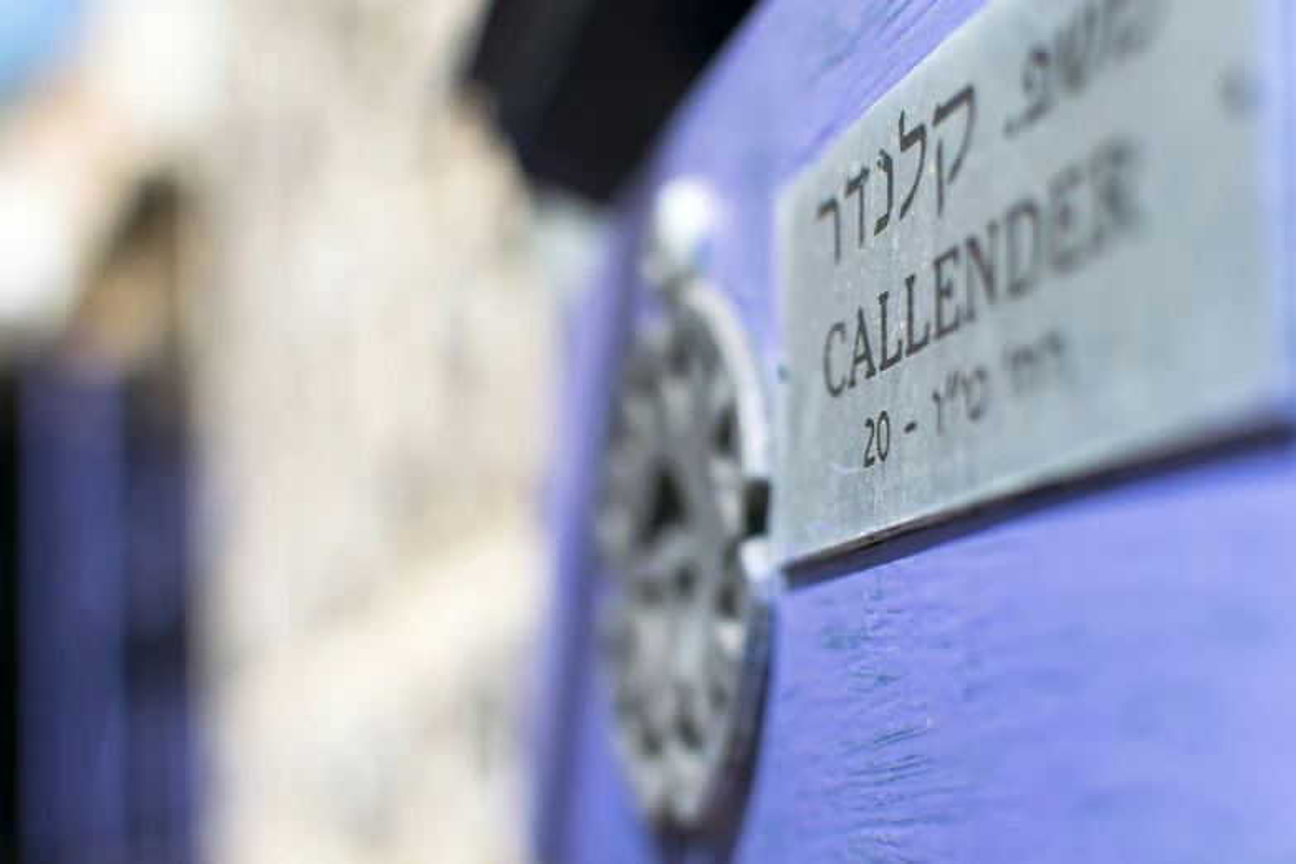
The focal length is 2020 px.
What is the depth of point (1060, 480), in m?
0.23
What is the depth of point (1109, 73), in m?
0.22
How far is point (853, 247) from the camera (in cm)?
26.6
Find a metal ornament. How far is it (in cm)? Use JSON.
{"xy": [686, 561], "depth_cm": 34.0}
